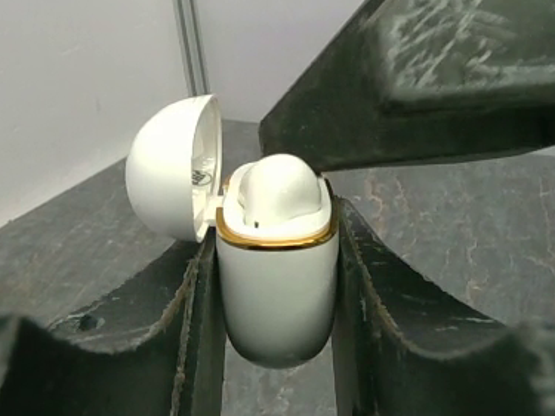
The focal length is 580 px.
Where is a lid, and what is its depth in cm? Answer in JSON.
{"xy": [173, 162], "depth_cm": 10.8}
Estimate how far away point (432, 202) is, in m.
0.665
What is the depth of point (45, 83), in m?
0.784
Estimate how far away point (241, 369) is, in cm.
45.1
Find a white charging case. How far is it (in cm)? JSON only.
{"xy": [276, 268], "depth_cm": 10.2}
